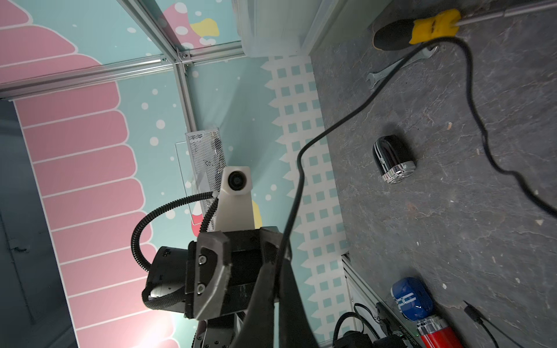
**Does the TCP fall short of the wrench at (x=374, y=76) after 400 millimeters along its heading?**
No.

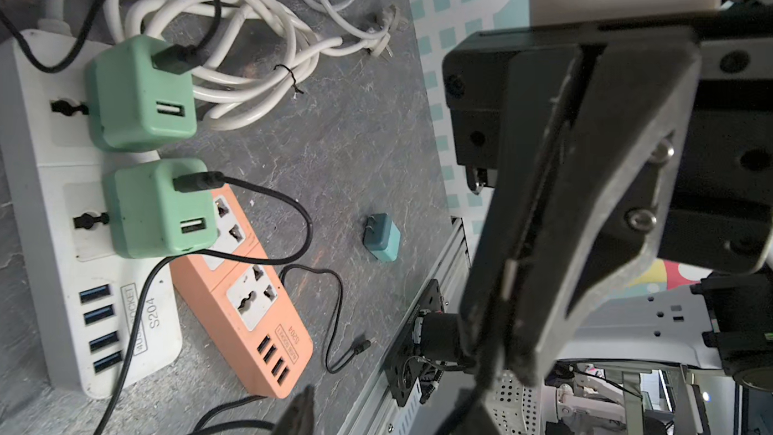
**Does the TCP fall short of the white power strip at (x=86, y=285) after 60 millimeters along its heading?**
Yes.

